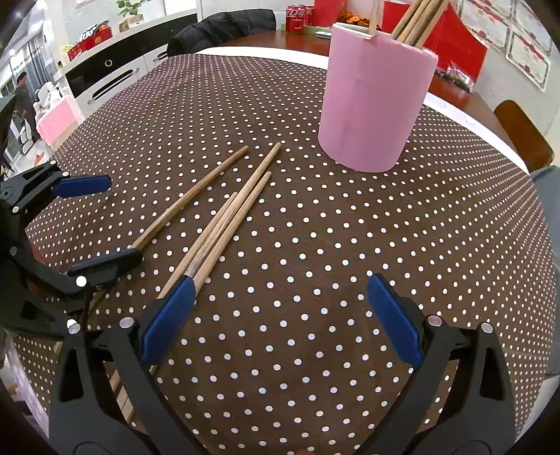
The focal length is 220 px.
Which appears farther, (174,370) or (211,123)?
(211,123)

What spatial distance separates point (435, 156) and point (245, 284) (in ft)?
0.748

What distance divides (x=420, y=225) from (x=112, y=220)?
26.6 cm

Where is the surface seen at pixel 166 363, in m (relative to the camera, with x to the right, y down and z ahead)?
(-0.073, 0.094, 0.098)

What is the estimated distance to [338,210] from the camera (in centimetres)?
15.6

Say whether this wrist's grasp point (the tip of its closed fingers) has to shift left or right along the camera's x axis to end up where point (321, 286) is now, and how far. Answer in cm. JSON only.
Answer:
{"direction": "right", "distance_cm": 2.4}

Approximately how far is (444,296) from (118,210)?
282 mm

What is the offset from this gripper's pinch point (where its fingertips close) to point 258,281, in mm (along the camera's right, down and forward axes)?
(-16, 5, 1)

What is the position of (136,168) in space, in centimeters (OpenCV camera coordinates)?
(-14.9, -4.8, 18.2)

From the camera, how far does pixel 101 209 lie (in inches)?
6.27

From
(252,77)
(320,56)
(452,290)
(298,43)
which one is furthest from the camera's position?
(298,43)

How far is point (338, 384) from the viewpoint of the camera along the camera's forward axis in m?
0.094

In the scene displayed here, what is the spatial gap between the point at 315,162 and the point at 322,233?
66 mm

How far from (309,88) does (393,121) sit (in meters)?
0.175

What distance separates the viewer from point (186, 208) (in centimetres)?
15.9

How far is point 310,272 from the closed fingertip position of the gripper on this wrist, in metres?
0.018

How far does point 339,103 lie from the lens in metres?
0.138

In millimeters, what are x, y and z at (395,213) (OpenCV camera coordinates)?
(90, -2, 153)

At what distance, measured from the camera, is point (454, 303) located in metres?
0.113

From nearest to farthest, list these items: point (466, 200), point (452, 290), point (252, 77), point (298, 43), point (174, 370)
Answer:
1. point (174, 370)
2. point (452, 290)
3. point (466, 200)
4. point (252, 77)
5. point (298, 43)

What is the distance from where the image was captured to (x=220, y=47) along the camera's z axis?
42.8 cm

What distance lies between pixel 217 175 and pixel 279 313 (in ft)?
0.392

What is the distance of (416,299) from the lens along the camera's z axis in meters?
0.119

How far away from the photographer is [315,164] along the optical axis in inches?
7.00

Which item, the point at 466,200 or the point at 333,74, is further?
the point at 466,200

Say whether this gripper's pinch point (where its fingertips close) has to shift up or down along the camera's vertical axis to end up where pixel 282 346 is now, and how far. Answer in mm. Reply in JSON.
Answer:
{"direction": "down", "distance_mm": 39}

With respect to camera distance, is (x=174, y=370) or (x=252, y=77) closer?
(x=174, y=370)
